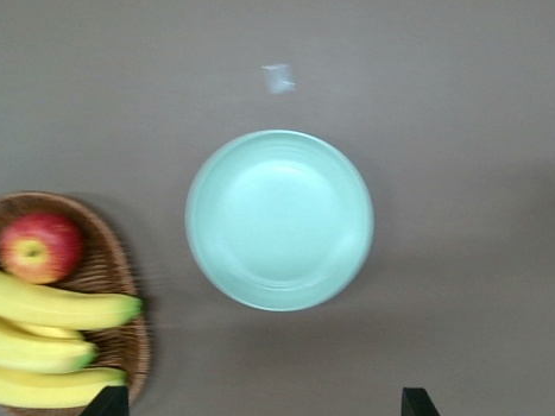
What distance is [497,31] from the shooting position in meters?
0.48

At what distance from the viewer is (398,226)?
0.51 meters

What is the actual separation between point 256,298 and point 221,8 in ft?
1.04

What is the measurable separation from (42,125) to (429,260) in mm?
463

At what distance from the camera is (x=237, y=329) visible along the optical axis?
540mm

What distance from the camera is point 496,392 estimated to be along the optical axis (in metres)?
0.53

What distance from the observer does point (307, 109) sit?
1.664 feet

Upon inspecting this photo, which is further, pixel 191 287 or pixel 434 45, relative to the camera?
pixel 191 287

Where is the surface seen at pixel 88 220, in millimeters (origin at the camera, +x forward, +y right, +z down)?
(503, -203, 14)

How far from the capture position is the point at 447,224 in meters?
0.51

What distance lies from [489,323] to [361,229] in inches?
7.50

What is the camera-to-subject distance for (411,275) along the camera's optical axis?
51.8 centimetres

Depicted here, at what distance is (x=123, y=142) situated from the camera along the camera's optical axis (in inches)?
20.66

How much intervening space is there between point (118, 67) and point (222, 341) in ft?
1.09

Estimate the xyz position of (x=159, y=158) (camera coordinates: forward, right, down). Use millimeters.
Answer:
(524, -132, -55)

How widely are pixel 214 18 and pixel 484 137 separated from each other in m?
0.32

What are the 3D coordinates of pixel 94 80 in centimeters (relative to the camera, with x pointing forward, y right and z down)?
(51.9, -20.2, -14.1)

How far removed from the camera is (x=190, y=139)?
1.704 ft

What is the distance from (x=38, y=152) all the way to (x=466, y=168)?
0.48 meters

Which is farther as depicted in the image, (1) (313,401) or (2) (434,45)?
(1) (313,401)
